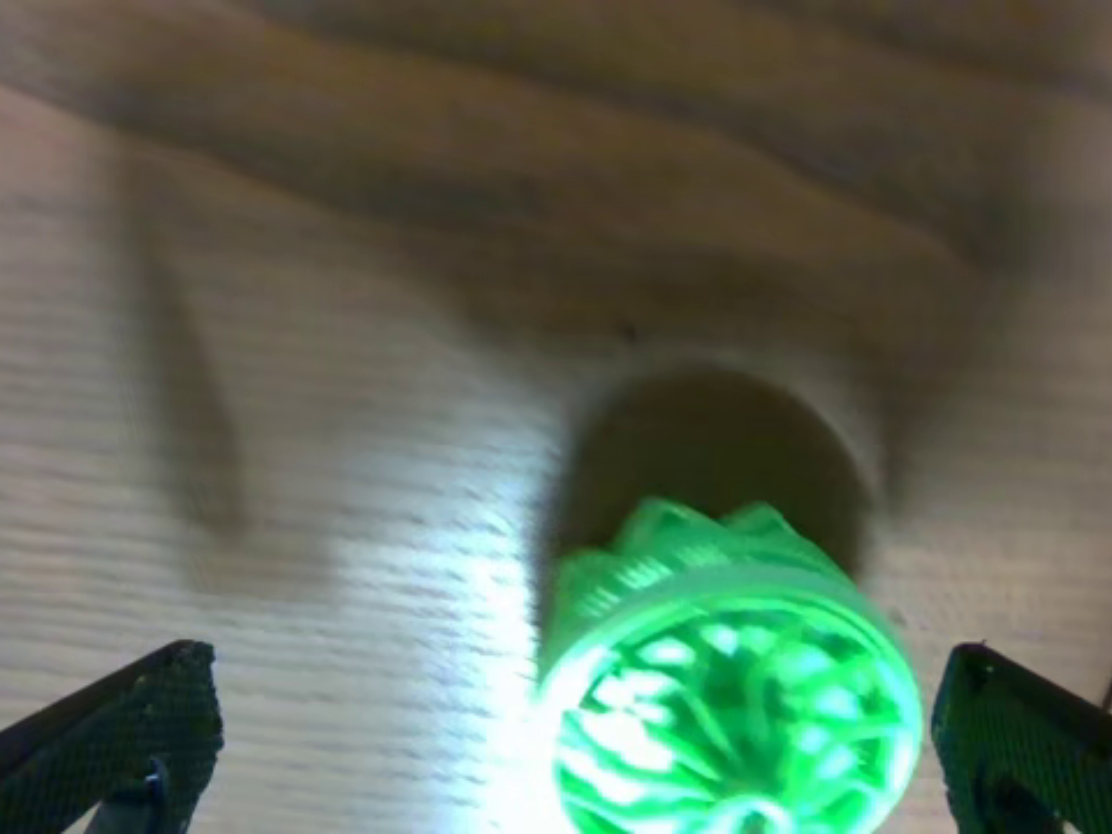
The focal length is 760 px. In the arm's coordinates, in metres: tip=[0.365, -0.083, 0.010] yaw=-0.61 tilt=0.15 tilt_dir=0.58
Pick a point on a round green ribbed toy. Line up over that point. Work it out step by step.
Round green ribbed toy: pixel (733, 698)
Going straight down, the gripper lands at: (559, 684)
Offset right in the image ≈ 0.020 m
Offset up in the image ≈ 0.002 m
Image right, in the arm's axes = (cos(yaw), sin(yaw)) = (cos(-0.61), sin(-0.61)) = (0.820, -0.573)
Image up, in the arm's axes = (-sin(yaw), cos(yaw)) = (0.573, 0.820)
Move = offset right × image right + offset up × image up = 0.020 × (0.820, -0.573) + 0.002 × (0.573, 0.820) = (0.018, -0.010) m
Target = tip + move = (0.365, -0.083) + (0.018, -0.010) = (0.383, -0.093) m
Length of the move = √(0.018² + (-0.010)²) = 0.021 m
Lined up already (within 0.02 m)? 0.021 ≥ 0.02, so no
